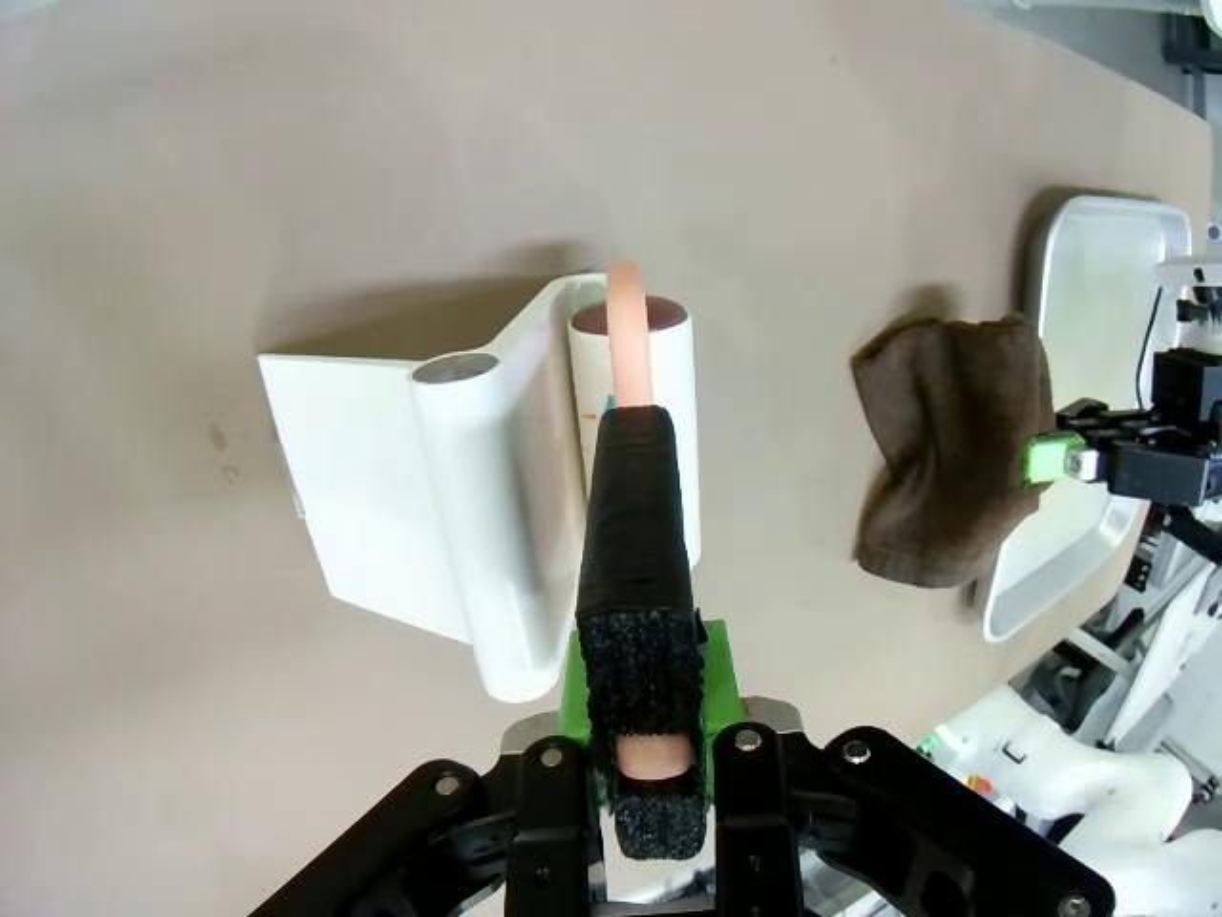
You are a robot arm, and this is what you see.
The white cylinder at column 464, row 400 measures 2.2 cm across.
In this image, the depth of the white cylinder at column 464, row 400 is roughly 16.5 cm.
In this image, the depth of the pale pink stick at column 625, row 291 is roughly 18.7 cm.
